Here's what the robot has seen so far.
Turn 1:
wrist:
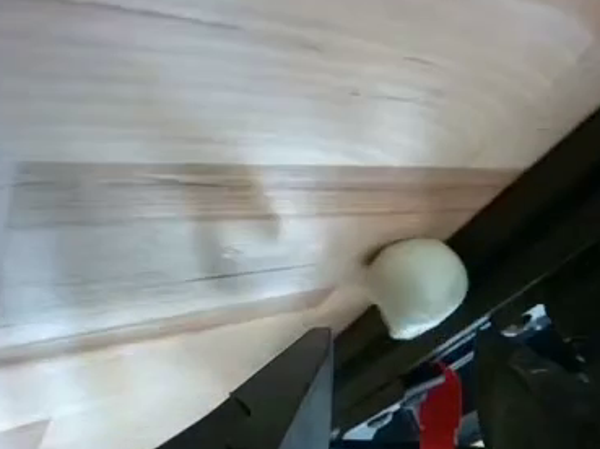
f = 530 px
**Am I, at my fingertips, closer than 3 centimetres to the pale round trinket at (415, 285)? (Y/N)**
Y.

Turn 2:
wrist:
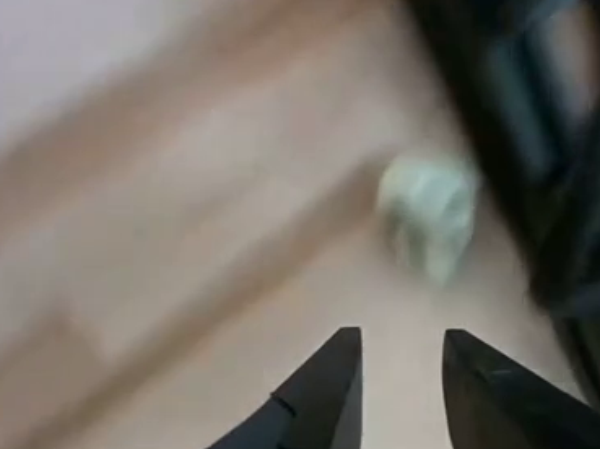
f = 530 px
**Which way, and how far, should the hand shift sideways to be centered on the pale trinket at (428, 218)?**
Right 0.6 centimetres.

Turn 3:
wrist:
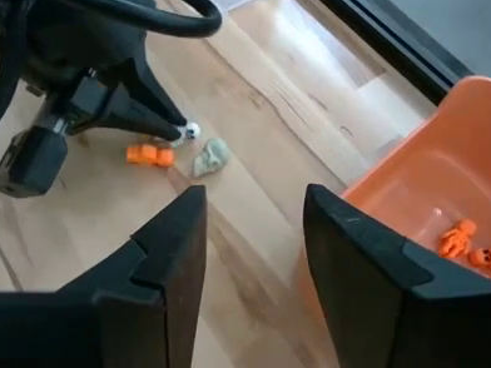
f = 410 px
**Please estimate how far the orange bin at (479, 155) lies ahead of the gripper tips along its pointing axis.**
19.5 centimetres.

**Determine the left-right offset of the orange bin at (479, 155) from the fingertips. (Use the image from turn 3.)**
Right 18.7 centimetres.

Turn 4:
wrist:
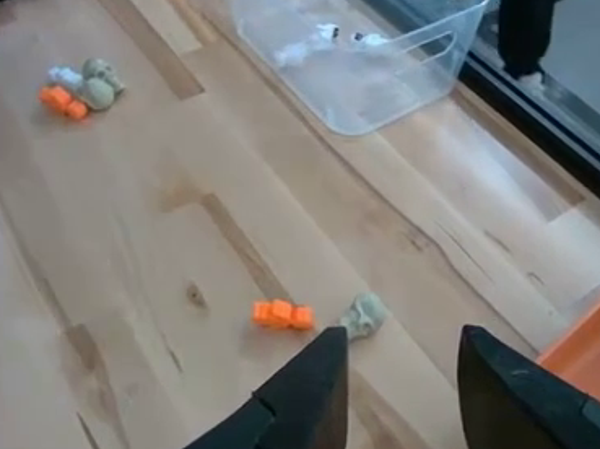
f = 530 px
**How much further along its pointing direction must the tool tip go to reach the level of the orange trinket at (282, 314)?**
17.9 centimetres.

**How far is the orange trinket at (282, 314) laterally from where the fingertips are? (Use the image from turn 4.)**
Left 5.8 centimetres.

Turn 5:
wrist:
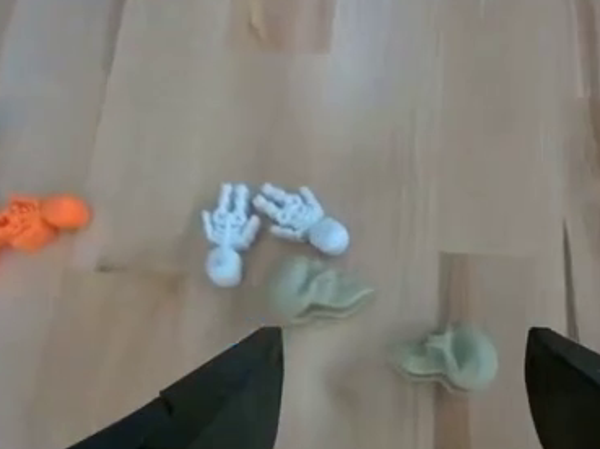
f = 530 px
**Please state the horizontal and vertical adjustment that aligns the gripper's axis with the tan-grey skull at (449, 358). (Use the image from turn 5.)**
Right 1.7 centimetres, then down 3.4 centimetres.

